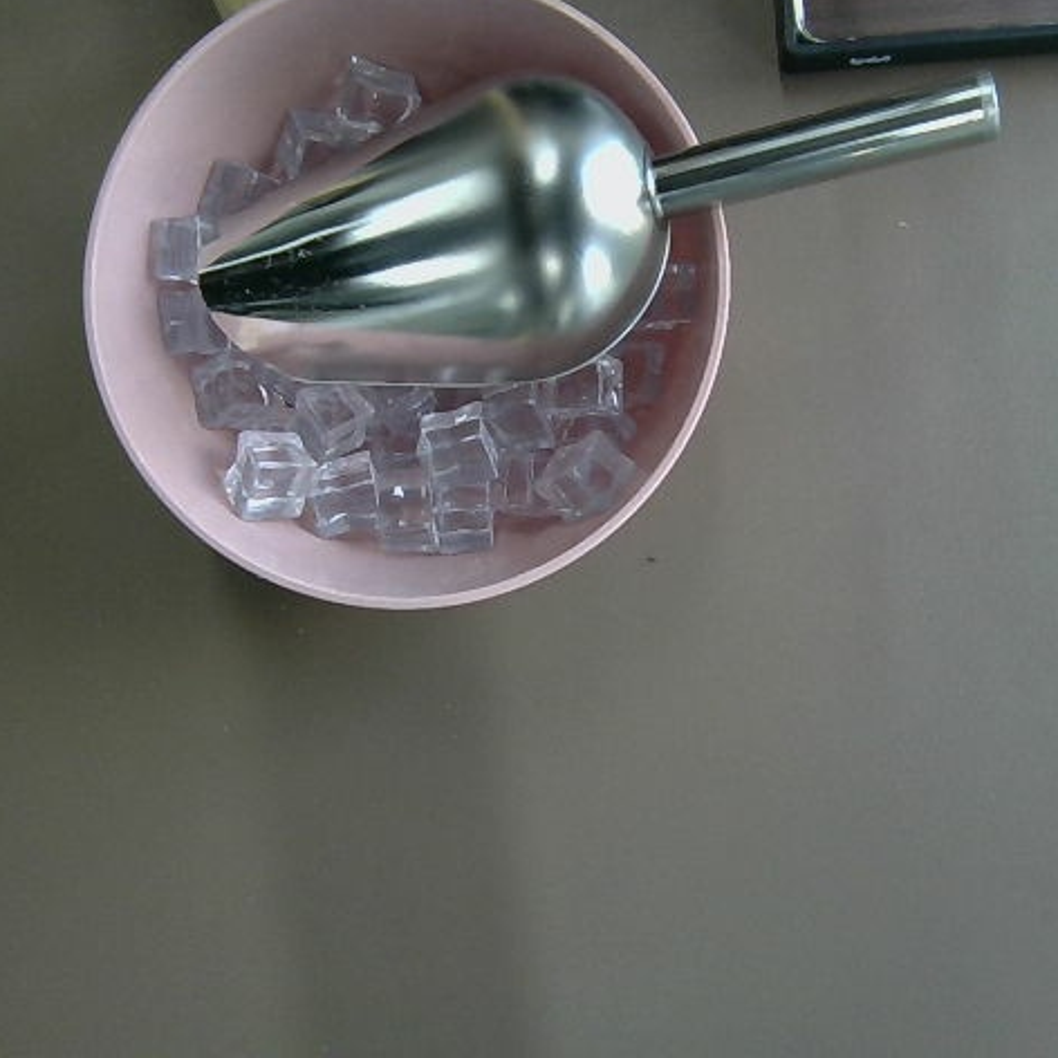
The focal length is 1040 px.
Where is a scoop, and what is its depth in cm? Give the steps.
Position in the image: (487, 249)
Edges: (540, 79), (651, 291)
Apparent size = √((651 − 540)² + (291 − 79)²) = 239 px
Actual size ≈ 7.0 cm
Depth = focal length × actual size / apparent size = 1040 × 7.0 / 239 = 30.5 cm
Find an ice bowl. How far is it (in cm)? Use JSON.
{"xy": [462, 36], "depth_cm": 34.2}
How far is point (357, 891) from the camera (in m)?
0.411
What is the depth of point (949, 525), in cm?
40.5
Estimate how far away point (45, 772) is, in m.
0.417
